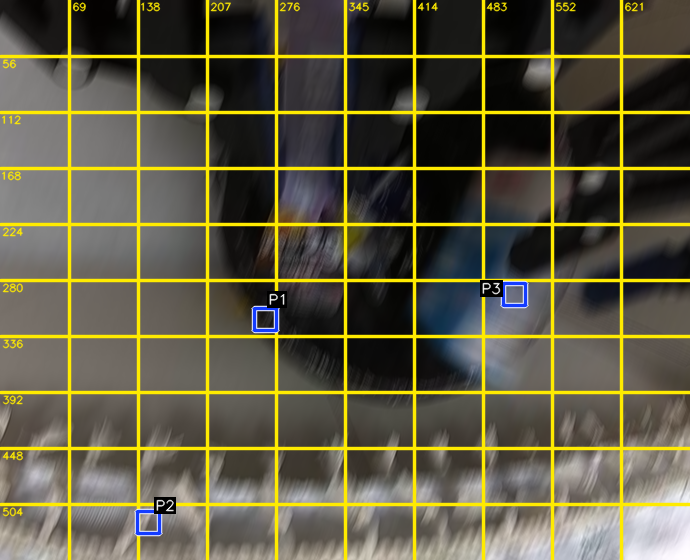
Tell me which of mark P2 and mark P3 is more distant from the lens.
mark P3
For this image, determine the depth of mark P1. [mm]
292
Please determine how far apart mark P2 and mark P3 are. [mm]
182
